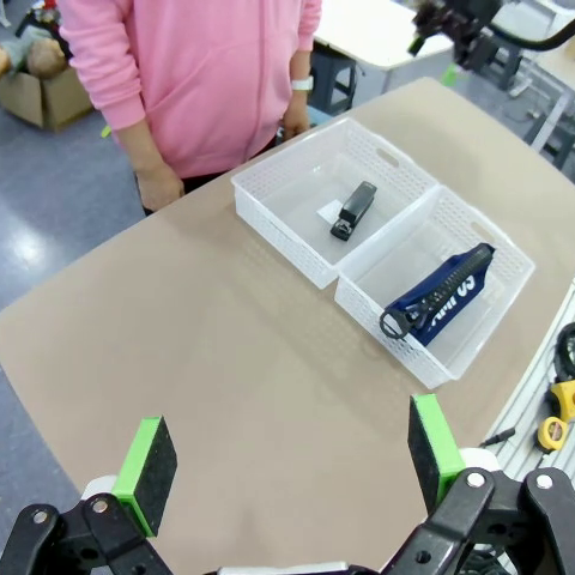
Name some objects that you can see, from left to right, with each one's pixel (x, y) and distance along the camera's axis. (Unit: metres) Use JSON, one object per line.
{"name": "white plastic basket", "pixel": [280, 197], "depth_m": 0.723}
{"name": "black stapler", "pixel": [361, 200], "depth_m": 0.686}
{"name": "white table", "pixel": [377, 34], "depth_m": 1.154}
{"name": "white plastic basket", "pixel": [441, 224], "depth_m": 0.721}
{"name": "yellow tape measure", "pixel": [551, 435], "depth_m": 0.642}

